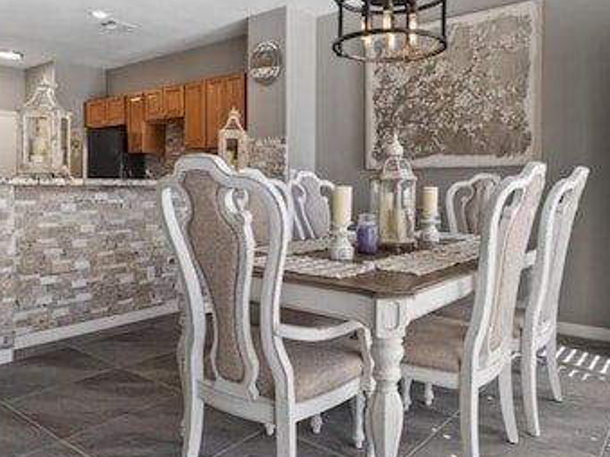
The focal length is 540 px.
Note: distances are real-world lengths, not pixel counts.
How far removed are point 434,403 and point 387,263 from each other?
0.89m

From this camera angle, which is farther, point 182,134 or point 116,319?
point 182,134

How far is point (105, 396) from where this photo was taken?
8.69ft

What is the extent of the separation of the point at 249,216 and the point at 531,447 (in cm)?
147

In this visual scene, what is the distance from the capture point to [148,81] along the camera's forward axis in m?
6.69

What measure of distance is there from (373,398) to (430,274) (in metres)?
0.44

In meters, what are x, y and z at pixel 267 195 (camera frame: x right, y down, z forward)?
(-0.09, -0.09, 1.38)

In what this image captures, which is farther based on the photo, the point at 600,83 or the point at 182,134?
the point at 182,134

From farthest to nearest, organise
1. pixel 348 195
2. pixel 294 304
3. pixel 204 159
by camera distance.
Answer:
pixel 348 195, pixel 294 304, pixel 204 159

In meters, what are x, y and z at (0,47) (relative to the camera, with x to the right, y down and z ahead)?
(-3.37, -2.02, 6.11)

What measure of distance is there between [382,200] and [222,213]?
1.11m

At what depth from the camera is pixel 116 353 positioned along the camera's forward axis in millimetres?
3305

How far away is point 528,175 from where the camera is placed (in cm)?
166

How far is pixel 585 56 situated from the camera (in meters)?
3.35

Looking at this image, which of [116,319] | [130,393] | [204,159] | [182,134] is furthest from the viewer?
[182,134]

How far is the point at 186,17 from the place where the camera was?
4959 millimetres

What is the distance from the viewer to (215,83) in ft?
18.4

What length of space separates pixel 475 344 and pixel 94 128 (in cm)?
639

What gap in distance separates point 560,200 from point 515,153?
1624 mm

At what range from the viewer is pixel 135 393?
2.69 m

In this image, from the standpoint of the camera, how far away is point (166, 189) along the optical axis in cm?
158

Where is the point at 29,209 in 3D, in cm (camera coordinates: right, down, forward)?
(-168, -12, 342)

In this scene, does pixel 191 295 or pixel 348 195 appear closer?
pixel 191 295
